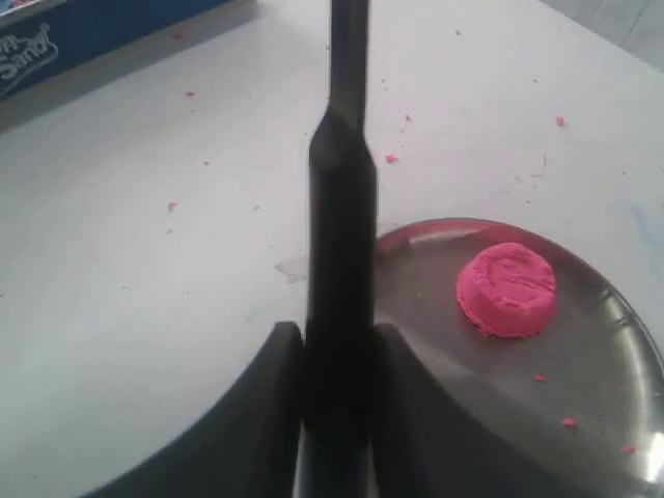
depth check: pixel (129, 154) vs pixel (120, 56), which is farther
Reply in plain English.
Pixel (120, 56), I'd say.
Which of pixel (149, 98) and pixel (192, 278) is the camera farther from? Reply in plain English.
pixel (149, 98)
Quick sanity check: pixel (312, 99) more than 40in out from the camera? Yes or no?
No.
What's the camera depth reading for pixel (23, 27)? Reply in plain English.
It's 18.1in away.
What's the distance from my viewpoint to pixel (472, 185)? Reply in plain English.
Estimated at 19.7in.
